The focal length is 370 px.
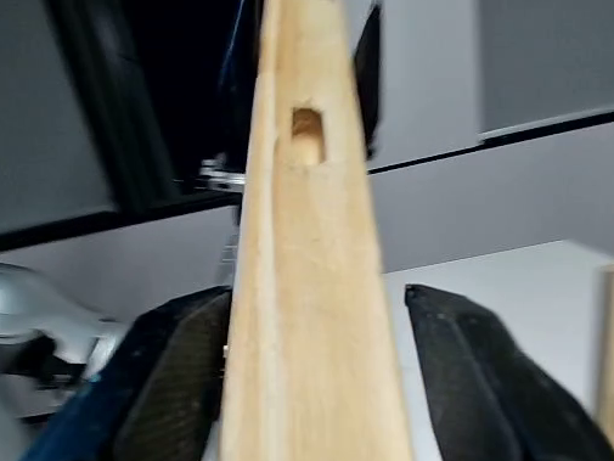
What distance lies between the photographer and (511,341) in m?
0.065

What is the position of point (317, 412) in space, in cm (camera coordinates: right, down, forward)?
(0.2, 3.4, 6.6)

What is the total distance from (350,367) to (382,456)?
1.7cm

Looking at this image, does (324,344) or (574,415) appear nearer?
(574,415)

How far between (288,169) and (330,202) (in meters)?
0.016

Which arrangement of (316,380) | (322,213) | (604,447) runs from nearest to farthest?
(604,447) → (316,380) → (322,213)

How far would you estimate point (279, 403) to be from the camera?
0.221ft

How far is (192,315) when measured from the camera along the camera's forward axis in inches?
3.05

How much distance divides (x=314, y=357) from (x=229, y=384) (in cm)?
1.7

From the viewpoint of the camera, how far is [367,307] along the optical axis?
0.268ft

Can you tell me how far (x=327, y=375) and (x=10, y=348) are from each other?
0.351 metres

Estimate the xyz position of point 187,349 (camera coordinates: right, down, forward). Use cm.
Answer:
(-2.4, 2.4, 7.3)

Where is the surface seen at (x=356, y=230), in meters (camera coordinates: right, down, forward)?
(0.013, 0.000, 0.097)

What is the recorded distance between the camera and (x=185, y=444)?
6.9 centimetres

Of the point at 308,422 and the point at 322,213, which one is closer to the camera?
the point at 308,422

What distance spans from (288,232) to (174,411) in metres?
0.047

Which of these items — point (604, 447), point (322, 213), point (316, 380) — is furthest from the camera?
point (322, 213)

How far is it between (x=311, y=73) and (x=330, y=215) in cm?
6.5

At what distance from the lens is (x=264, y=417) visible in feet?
0.216

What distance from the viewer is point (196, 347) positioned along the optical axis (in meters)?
0.077

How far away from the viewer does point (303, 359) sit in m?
0.073

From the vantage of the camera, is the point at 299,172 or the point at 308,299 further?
the point at 299,172

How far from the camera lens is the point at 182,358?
71 mm
